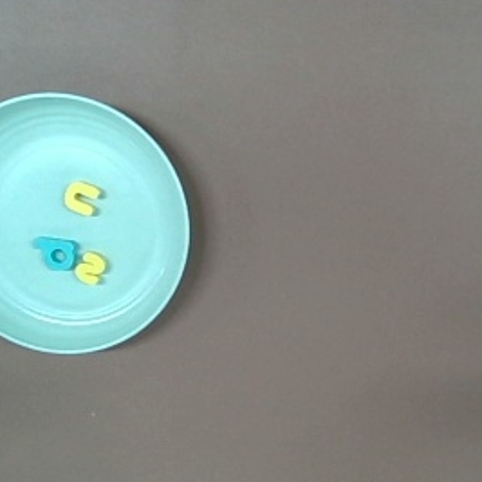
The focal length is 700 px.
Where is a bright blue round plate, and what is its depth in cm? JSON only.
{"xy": [6, 172], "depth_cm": 53.7}
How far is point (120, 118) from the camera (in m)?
0.508
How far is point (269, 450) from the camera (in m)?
0.584
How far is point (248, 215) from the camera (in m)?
0.546
